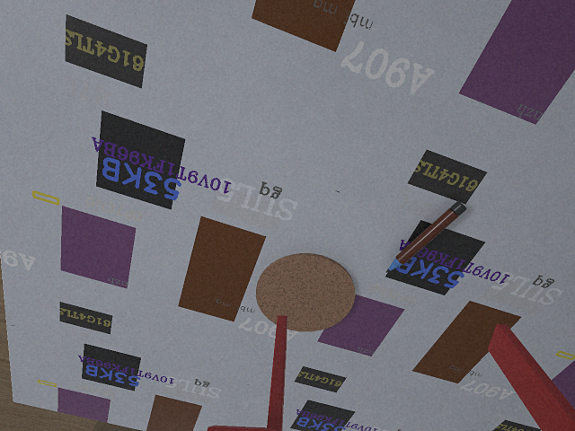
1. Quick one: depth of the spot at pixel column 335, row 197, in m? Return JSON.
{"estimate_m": 0.269}
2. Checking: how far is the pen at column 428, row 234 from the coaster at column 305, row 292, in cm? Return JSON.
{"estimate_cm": 12.2}
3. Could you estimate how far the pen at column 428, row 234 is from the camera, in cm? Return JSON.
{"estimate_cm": 27.3}
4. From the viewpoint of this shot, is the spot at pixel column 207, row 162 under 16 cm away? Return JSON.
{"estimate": false}
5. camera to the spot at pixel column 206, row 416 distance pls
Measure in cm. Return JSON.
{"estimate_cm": 42.0}
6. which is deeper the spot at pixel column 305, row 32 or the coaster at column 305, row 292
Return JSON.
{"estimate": "coaster at column 305, row 292"}
